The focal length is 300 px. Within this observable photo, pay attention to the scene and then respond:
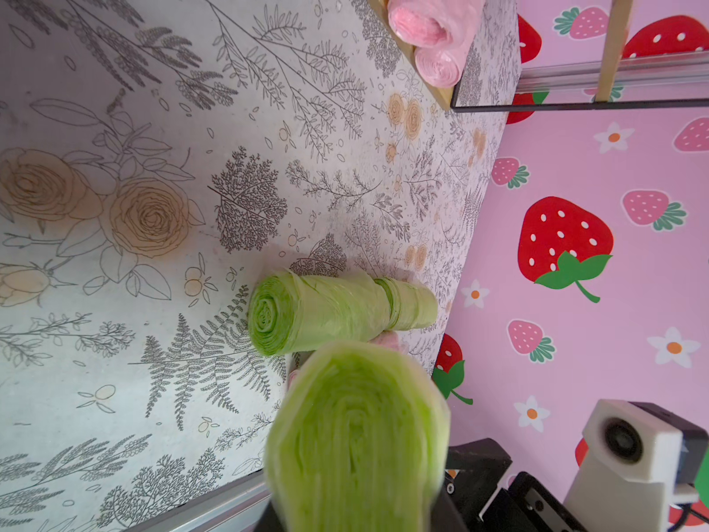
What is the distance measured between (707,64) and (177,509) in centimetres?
92.9

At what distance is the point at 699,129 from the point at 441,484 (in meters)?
0.777

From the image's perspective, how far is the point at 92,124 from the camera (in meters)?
0.136

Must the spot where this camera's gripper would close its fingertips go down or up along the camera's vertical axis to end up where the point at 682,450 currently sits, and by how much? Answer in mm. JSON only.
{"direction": "down", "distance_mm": 34}

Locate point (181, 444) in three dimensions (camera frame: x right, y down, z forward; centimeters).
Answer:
(-11.7, 11.5, 20.3)

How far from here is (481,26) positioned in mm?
432

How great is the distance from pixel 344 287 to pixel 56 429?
18.1 cm

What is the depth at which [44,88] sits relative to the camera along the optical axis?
0.123 metres

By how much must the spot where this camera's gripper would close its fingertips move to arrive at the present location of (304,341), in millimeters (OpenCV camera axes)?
(-37, -4, 112)

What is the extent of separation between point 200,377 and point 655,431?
0.264 m

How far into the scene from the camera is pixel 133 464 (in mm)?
180

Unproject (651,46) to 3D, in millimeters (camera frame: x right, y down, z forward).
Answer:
(532, -367, 528)

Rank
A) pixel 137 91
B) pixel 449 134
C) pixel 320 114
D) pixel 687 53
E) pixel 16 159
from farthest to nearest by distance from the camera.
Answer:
1. pixel 687 53
2. pixel 449 134
3. pixel 320 114
4. pixel 137 91
5. pixel 16 159

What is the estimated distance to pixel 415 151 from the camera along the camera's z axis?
0.364 m

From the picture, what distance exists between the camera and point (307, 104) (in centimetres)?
22.2

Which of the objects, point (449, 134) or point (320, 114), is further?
point (449, 134)

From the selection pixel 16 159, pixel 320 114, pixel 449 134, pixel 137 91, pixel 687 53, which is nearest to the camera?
pixel 16 159

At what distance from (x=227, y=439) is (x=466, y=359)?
0.542 meters

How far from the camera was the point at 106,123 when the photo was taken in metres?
0.139

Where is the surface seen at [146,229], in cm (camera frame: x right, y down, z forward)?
(-10.9, -1.7, 16.0)

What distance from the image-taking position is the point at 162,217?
0.165m

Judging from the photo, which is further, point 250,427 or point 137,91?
point 250,427

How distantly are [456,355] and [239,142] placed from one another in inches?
24.19

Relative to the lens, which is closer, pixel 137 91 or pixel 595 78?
pixel 137 91

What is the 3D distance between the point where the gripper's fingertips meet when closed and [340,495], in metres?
0.031

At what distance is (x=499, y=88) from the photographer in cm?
56.0

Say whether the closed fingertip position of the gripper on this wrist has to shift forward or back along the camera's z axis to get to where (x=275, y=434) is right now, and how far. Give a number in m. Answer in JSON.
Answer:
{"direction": "back", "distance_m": 0.024}
